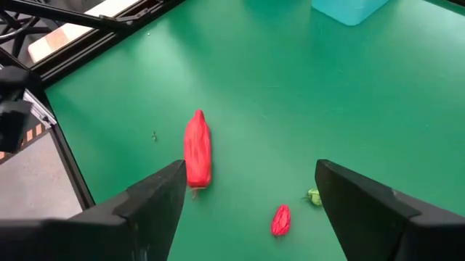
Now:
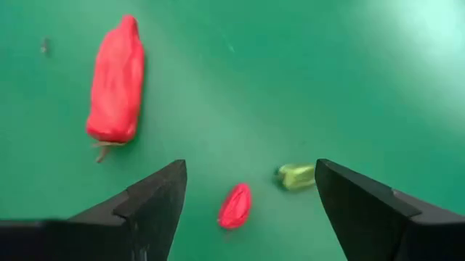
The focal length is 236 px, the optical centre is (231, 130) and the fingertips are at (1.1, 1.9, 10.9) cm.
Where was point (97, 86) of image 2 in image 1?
[187, 155]
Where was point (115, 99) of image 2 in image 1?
[197, 161]
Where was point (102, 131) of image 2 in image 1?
[193, 181]
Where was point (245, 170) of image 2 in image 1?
[284, 195]
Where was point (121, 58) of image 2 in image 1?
[197, 136]
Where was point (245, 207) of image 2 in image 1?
[286, 220]
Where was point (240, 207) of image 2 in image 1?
[283, 220]
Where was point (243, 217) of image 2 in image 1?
[286, 227]
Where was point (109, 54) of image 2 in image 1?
[190, 135]
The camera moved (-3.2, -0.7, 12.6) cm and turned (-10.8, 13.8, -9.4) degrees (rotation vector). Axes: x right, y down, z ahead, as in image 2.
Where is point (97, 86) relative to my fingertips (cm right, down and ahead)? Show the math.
In image 1: (187, 155)
Lens distortion: small
Corrected for the turn = (187, 155) rotated by (10.8, -13.8, 9.4) degrees = (124, 97)
Shift in x = 124 - 97 = 27 px
Pixels from centre = 124 - 231 = -107 px
Depth = (focal length * move right - pixels from centre * move ahead) / shift = (236 * (-3.2) - (-107) * 12.6) / 27 = (-755.2 - (-1348.2)) / 27 = 593 / 27 = 22.0 cm
Right of the camera = (x - centre x) * depth / focal length = (97 - 231) * 22.0 / 236 = -12.5 cm
Down from the camera = (y - centre y) * depth / focal length = (86 - 130) * 22.0 / 236 = -4.1 cm
Offset = (right, down, depth) - fingertips = (-12.5, -4.1, 22.0) - (1.1, 1.9, 10.9) = (-13.6, -6.0, 11.1) cm
Between the fingers? no
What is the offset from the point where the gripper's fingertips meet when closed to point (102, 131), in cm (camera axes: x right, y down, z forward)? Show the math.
In image 1: (193, 181)
Lens distortion: small
Corrected for the turn = (193, 181) rotated by (10.8, -13.8, 9.4) degrees = (128, 126)
Shift in x = 128 - 102 = 26 px
Pixels from centre = 128 - 231 = -103 px
Depth = (focal length * move right - pixels from centre * move ahead) / shift = (236 * (-3.2) - (-103) * 12.6) / 26 = (-755.2 - (-1297.8)) / 26 = 542.6 / 26 = 20.9 cm
Right of the camera = (x - centre x) * depth / focal length = (102 - 231) * 20.9 / 236 = -11.4 cm
Down from the camera = (y - centre y) * depth / focal length = (131 - 130) * 20.9 / 236 = 0.1 cm
Offset = (right, down, depth) - fingertips = (-11.4, 0.1, 20.9) - (1.1, 1.9, 10.9) = (-12.5, -1.8, 10.0) cm
Between the fingers? no
